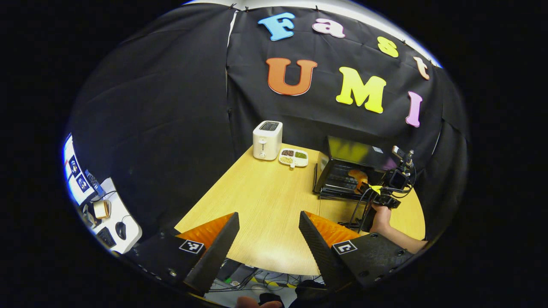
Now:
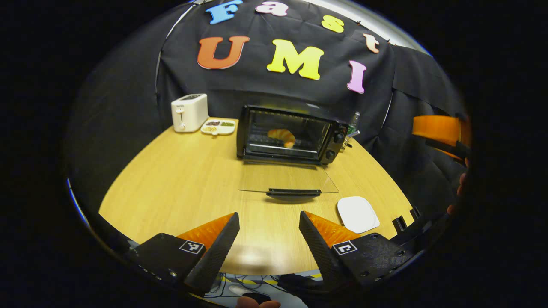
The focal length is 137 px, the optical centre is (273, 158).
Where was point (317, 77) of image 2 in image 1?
[380, 110]
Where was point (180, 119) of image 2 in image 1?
[262, 148]
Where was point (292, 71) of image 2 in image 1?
[358, 103]
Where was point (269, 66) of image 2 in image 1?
[338, 98]
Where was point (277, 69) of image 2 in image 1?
[345, 101]
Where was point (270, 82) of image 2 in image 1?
[339, 113]
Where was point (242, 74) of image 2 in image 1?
[312, 102]
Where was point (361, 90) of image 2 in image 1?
[417, 124]
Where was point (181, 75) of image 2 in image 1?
[253, 96]
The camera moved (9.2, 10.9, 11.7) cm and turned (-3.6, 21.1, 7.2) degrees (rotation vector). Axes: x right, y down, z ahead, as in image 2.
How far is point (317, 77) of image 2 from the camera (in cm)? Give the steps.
Same point in image 1: (380, 110)
Lens distortion: too large to triangulate
Depth ≈ 67.8 cm
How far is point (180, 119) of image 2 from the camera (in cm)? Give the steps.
Same point in image 1: (262, 148)
Lens distortion: too large to triangulate
Depth ≈ 43.5 cm
